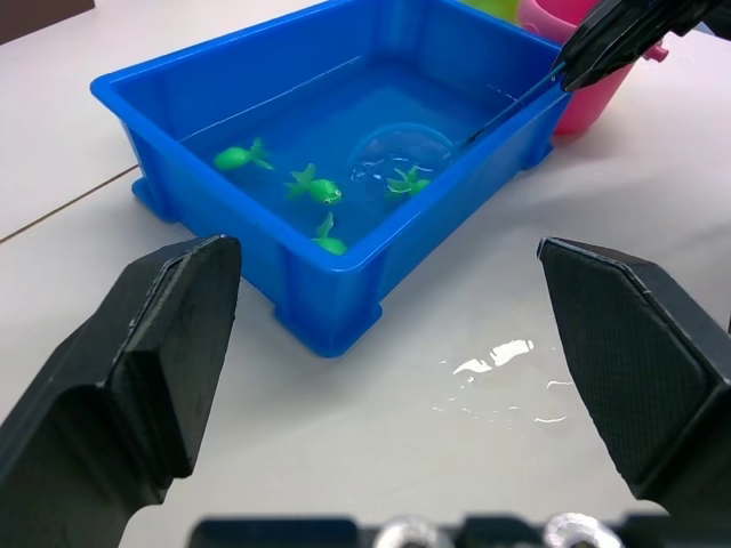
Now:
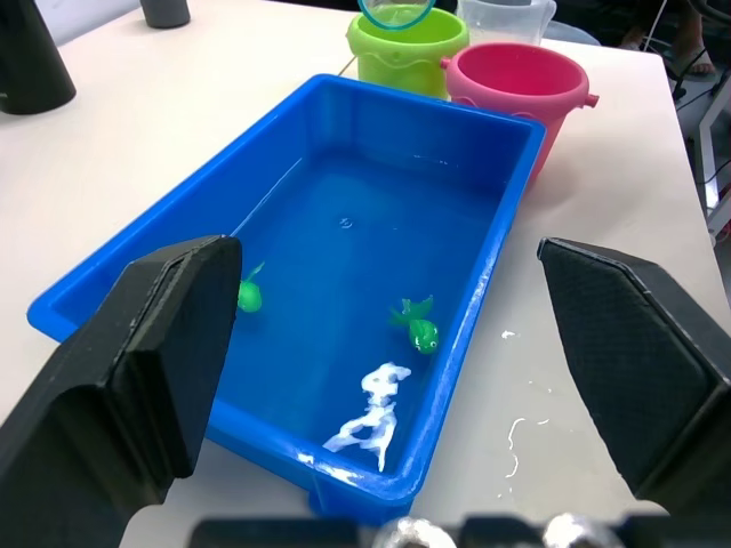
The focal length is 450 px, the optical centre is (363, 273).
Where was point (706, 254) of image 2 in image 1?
out of view
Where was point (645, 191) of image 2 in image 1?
[698, 168]
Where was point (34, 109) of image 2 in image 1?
out of view
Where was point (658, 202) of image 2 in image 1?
[707, 181]
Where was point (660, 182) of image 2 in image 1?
[719, 163]
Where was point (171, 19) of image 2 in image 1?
out of view
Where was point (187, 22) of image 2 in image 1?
out of view
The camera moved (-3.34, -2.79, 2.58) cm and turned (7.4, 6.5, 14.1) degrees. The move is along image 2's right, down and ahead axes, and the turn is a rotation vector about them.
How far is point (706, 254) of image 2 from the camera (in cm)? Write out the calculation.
Same point in image 1: out of view, so can't triangulate
Depth by eye ≈ 34.0 cm
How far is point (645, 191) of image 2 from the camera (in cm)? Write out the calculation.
Same point in image 1: (698, 168)
Lens distortion: too large to triangulate
Depth by eye ≈ 39.8 cm
